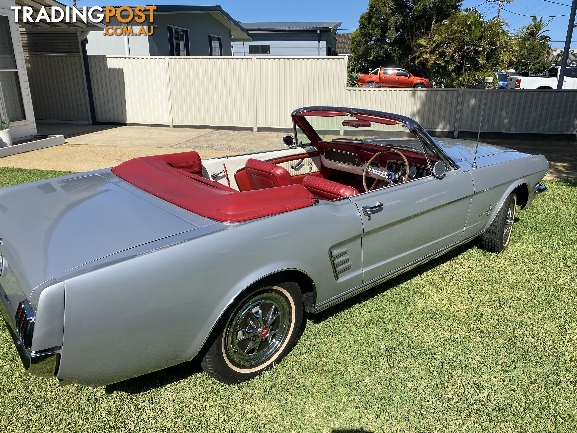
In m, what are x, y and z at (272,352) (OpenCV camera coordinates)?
(-0.10, 0.86, 2.66)

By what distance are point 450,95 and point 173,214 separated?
39.6ft

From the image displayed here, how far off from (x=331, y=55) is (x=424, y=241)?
30.4m

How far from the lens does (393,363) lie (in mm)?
2738

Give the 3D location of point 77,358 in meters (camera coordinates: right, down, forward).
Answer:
(-0.92, 0.62, 1.82)

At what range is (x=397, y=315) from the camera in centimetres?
326

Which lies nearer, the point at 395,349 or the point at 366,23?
the point at 395,349

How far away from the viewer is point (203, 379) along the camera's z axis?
8.46 ft

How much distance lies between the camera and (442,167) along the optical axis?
10.8ft

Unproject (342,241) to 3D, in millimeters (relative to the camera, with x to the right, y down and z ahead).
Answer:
(341, 155, 2654)

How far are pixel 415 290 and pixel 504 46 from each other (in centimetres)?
1251

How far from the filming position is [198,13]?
682 inches

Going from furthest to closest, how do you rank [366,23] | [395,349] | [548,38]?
1. [548,38]
2. [366,23]
3. [395,349]

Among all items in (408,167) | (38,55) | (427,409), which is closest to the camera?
(427,409)

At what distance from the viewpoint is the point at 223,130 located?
13.8 metres

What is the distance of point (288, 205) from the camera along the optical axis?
8.14ft

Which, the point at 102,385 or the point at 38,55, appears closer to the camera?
the point at 102,385

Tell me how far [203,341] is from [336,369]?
3.20ft

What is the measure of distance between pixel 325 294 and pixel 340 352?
0.45 meters

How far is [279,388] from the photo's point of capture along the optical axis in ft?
8.23

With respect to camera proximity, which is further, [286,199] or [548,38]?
[548,38]

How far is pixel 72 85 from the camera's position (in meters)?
13.9

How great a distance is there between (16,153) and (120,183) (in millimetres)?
8017
